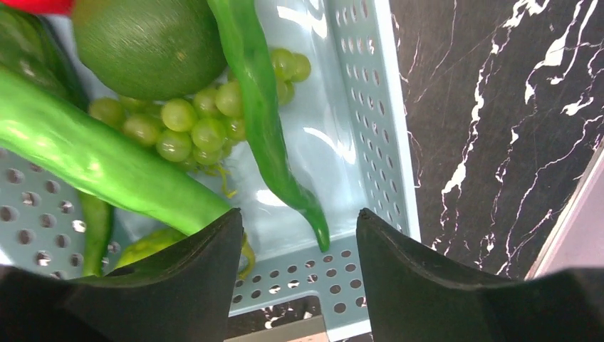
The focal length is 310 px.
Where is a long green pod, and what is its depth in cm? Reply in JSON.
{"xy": [49, 132], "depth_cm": 13.5}
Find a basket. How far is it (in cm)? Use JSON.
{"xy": [342, 117], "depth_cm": 22.1}
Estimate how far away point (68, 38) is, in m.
0.188
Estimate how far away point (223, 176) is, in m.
0.226
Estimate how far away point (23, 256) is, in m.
0.162
